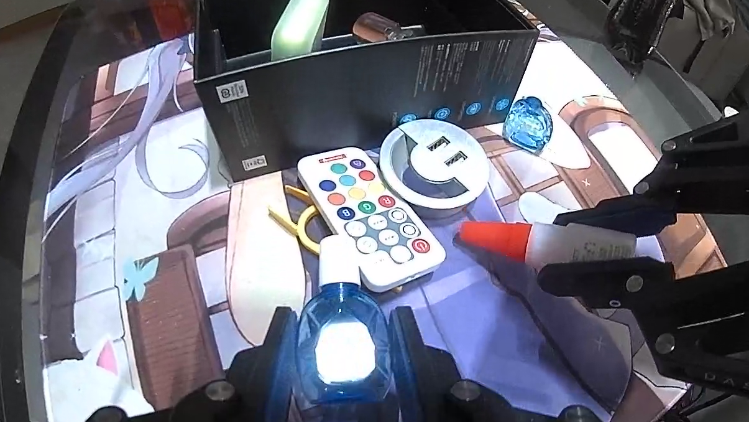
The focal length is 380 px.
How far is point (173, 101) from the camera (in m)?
0.245
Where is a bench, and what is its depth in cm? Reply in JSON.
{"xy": [35, 153], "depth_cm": 23.2}
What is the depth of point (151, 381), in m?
0.154
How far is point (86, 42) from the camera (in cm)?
31.4
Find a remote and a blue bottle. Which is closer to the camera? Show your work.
Remote: at (368, 218), depth ≈ 17.6 cm
Blue bottle: at (340, 346), depth ≈ 11.0 cm
Comparison: 11.0 < 17.6
Answer: blue bottle
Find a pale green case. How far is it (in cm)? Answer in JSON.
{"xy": [299, 20], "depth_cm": 15.3}
